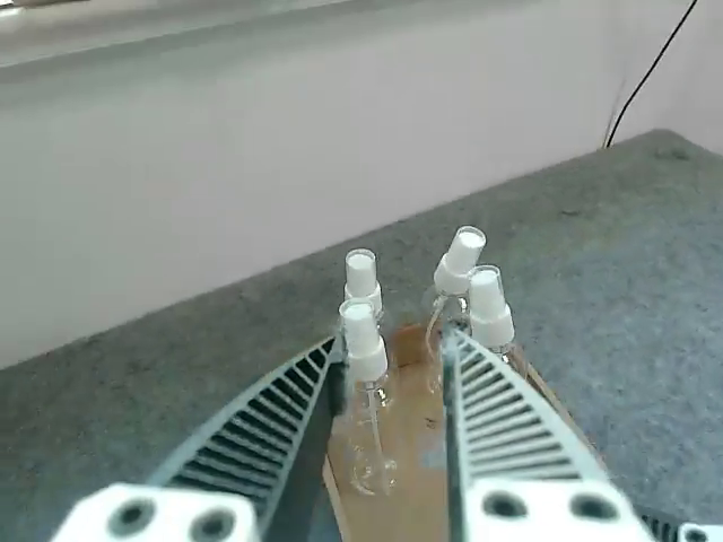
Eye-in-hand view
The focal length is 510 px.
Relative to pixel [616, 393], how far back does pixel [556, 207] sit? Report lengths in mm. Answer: Pixel [556, 207] is 197 millimetres farther back.
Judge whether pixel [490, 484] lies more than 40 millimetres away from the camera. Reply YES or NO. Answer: YES
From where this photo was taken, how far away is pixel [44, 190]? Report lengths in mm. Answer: 395 millimetres or so.
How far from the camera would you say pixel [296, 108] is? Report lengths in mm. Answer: It's 454 millimetres away.
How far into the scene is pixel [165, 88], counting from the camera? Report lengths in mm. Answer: 397 millimetres.
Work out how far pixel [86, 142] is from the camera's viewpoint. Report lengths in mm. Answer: Looks like 391 millimetres.
